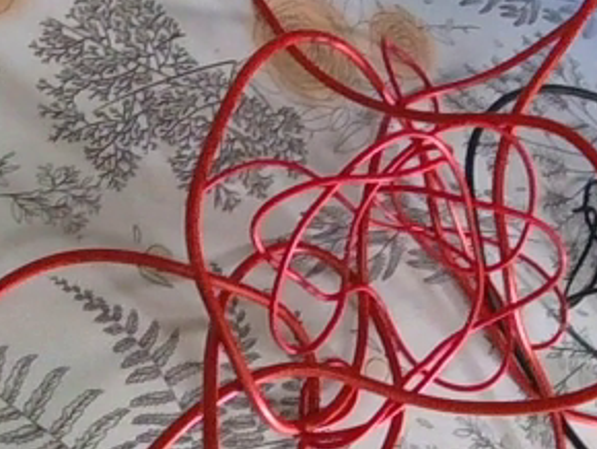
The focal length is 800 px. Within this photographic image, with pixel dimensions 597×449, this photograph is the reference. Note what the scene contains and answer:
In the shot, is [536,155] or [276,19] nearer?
[276,19]

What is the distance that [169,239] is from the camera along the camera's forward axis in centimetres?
21.4

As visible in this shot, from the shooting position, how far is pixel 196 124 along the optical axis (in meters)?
0.228

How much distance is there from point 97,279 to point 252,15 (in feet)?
0.327

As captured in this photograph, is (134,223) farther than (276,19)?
No

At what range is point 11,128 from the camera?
0.198m

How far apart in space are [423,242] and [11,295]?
0.129 meters

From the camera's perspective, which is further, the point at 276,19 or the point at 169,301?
the point at 276,19

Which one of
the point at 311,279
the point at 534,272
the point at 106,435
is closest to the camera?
the point at 106,435

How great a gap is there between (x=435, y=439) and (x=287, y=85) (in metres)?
0.115

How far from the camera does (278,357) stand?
0.223 m

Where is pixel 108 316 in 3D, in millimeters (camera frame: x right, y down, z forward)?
(-47, 22, 199)

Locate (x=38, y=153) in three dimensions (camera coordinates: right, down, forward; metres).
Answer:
(-0.066, -0.018, 0.200)

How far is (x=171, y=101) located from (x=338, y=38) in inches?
2.77

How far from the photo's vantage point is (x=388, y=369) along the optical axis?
240mm

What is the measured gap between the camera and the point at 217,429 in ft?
0.650

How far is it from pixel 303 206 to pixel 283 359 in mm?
45

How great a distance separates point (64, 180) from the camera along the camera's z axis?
0.663ft

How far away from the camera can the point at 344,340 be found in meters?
0.236

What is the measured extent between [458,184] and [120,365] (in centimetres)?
12.6

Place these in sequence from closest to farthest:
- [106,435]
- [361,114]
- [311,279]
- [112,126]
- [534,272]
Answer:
[106,435]
[112,126]
[311,279]
[361,114]
[534,272]

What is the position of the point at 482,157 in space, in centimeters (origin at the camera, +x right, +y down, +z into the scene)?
(6.5, -2.4, 28.7)

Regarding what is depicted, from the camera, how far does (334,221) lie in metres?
0.245
